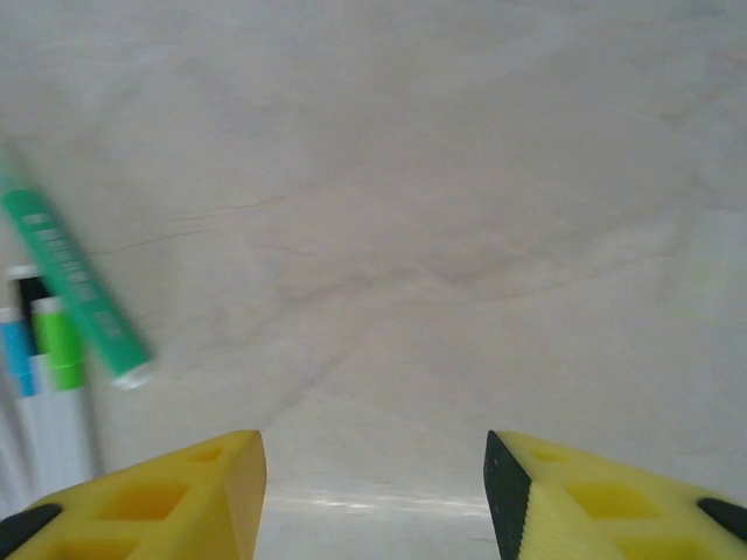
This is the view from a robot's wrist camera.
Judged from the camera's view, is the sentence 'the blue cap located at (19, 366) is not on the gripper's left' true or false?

false

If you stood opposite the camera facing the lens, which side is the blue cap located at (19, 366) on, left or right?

right

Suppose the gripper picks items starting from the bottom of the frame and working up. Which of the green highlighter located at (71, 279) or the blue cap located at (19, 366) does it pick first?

the blue cap

